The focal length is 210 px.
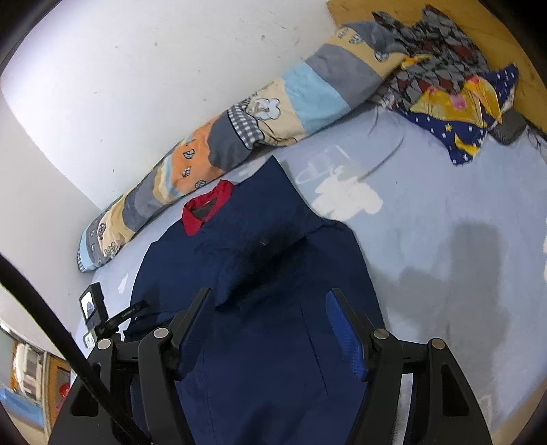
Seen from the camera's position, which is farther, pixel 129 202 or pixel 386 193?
pixel 129 202

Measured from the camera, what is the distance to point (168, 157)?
66.5 centimetres

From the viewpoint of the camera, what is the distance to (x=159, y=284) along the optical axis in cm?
43.3

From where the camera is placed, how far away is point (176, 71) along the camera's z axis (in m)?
0.723

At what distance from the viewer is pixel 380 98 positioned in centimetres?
41.1

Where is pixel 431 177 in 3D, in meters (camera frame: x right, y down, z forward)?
(0.265, -0.096, 0.260)

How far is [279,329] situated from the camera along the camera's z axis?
24.0 cm

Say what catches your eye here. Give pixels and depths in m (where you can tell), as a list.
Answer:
- red collar (205, 209): 0.514 m
- black cable (51, 325)
- rolled patchwork quilt (239, 137): 0.504 m
- small screen (91, 306)
- wooden board (496, 34)
- garment (256, 257): 0.336 m

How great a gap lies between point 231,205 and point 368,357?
0.430 meters

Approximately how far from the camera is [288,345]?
8.68 inches

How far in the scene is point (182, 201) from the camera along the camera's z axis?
67.4 centimetres

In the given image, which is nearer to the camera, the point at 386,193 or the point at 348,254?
the point at 348,254

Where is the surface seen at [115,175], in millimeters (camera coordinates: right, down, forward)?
(-999, -385, 1036)

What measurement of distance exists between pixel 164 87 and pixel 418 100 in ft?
3.571

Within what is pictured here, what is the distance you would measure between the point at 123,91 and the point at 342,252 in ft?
4.120

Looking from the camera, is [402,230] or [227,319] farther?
[227,319]

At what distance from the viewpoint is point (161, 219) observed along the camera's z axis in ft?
2.256

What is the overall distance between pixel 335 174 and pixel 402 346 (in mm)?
357
